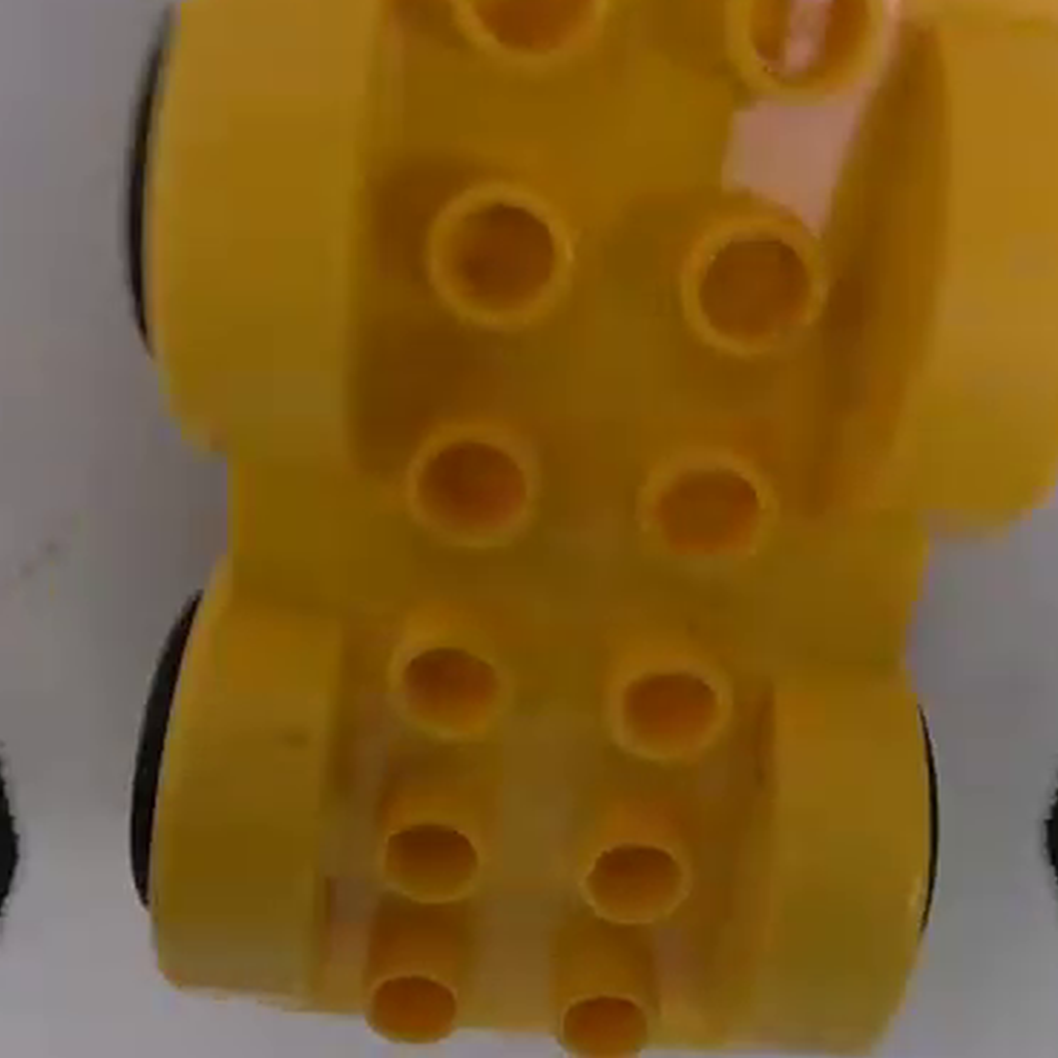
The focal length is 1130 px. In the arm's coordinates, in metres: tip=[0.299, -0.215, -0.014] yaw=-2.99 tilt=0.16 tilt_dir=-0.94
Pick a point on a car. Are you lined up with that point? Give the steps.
Car: at (576, 559)
Where the gripper would land: (533, 789)
Offset right in the image: about 0.004 m
Offset up in the image: about 0.027 m
Image right, in the arm's axes = (cos(yaw), sin(yaw)) = (cos(-2.99), sin(-2.99)) = (-0.989, -0.151)
Image up, in the arm's axes = (-sin(yaw), cos(yaw)) = (0.151, -0.989)
Move = offset right * image right + offset up * image up = 0.004 * (-0.989, -0.151) + 0.027 * (0.151, -0.989) = (0.000, -0.027) m
Target = tip + move = (0.299, -0.215) + (0.000, -0.027) = (0.299, -0.242) m
Distance to move = sqrt(0.000^2 + (-0.027)^2) = 0.027 m
Lined up (within 0.02 m)? 0.027 >= 0.02, so no
